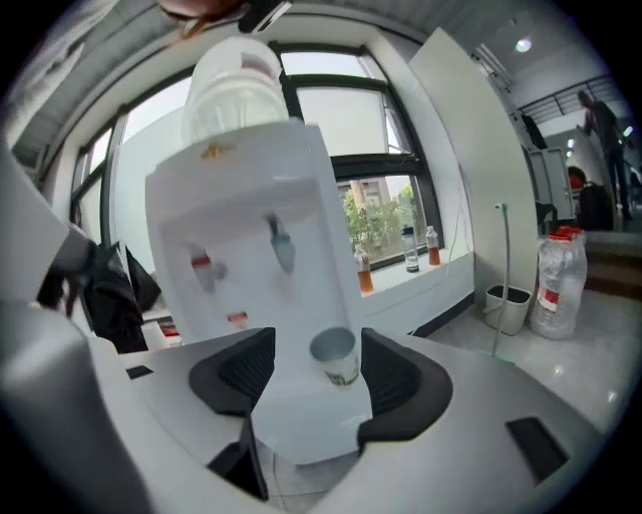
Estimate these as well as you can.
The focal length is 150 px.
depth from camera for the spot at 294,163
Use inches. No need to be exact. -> Around 7 in.
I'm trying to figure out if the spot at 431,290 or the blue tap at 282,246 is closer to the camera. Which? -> That's the blue tap at 282,246.
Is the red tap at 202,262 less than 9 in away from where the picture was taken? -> yes
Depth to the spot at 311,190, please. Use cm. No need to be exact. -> The depth is 20 cm.
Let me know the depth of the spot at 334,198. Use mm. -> Its depth is about 205 mm.
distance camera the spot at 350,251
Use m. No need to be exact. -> The depth is 0.22 m.
